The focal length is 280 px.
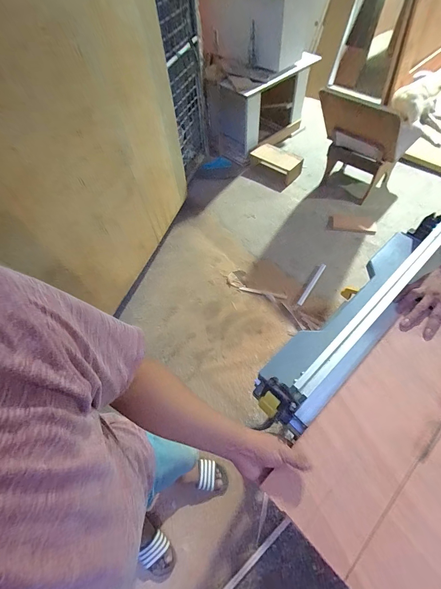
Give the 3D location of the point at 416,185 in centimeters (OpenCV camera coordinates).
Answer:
(129.6, -72.1, 182.2)

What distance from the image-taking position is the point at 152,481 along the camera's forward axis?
56.5cm

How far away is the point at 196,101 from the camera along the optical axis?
1.750 meters

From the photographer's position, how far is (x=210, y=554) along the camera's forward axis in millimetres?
1077

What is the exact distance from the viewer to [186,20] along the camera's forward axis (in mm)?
1350

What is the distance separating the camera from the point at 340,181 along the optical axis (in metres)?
1.909

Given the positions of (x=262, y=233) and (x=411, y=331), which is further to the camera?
(x=262, y=233)

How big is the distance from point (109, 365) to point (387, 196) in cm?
212.4

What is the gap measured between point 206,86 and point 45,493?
2061 mm

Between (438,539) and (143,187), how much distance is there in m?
1.643

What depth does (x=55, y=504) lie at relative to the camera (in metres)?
0.214

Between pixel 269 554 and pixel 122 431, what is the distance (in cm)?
96.8

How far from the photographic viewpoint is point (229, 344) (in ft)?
5.064

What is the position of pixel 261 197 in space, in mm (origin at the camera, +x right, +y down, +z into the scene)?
(293, -685, 1945)

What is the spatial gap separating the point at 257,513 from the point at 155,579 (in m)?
0.439

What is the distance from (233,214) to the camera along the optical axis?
1.985 metres

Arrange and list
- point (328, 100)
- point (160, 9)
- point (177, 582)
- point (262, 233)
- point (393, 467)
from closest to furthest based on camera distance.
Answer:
point (393, 467) → point (177, 582) → point (160, 9) → point (328, 100) → point (262, 233)

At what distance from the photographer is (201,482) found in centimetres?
114.9

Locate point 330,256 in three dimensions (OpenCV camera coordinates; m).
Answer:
(0.662, -0.225, 1.653)

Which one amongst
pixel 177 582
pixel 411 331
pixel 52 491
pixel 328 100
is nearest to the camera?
pixel 52 491

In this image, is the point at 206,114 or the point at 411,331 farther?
the point at 206,114

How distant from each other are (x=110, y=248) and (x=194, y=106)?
1.117m
